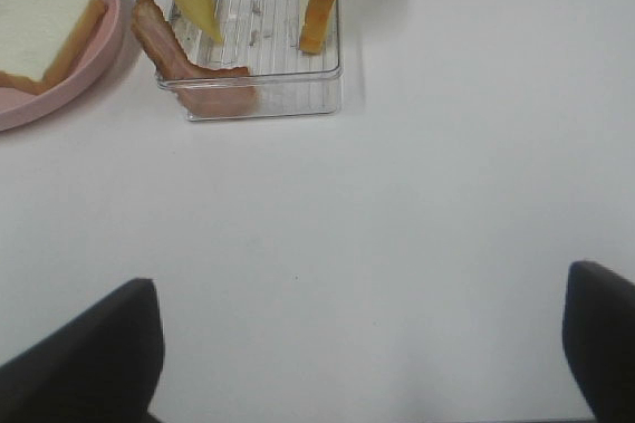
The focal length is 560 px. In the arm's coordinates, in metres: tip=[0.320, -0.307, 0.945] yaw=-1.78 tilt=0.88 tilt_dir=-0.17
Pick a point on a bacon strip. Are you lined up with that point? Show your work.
Bacon strip: at (151, 28)
Going straight down, the gripper lands at: (361, 413)
Gap right in the picture ≈ -0.143 m
Gap up in the picture ≈ 0.240 m
Picture right, in the arm's axes = (cos(yaw), sin(yaw)) = (cos(-1.78), sin(-1.78)) = (-0.208, -0.978)
Picture up, in the arm's axes = (-sin(yaw), cos(yaw)) = (0.978, -0.208)
Move = gap right · picture right + gap up · picture up = -0.143 · (-0.208, -0.978) + 0.240 · (0.978, -0.208) = (0.264, 0.090) m
Target = tip + move = (0.320, -0.307) + (0.264, 0.090) = (0.584, -0.217) m
Length of the move = √(0.264² + 0.090²) = 0.279 m
Lined up (within 0.02 m)? 0.279 ≥ 0.02, so no
